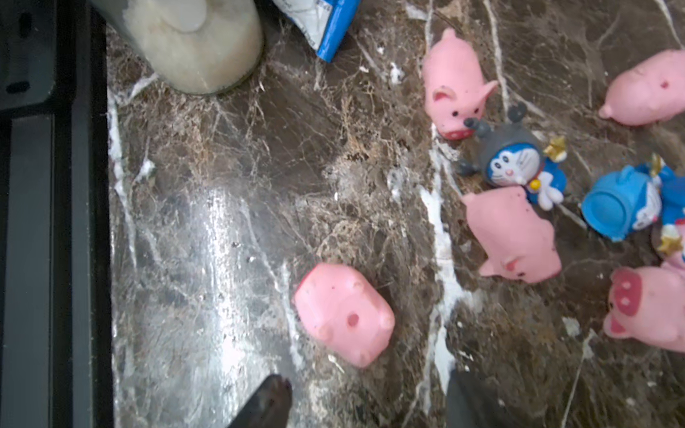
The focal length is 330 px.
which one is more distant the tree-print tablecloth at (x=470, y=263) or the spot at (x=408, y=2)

can't see any tree-print tablecloth

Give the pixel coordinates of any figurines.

(x=512, y=162)

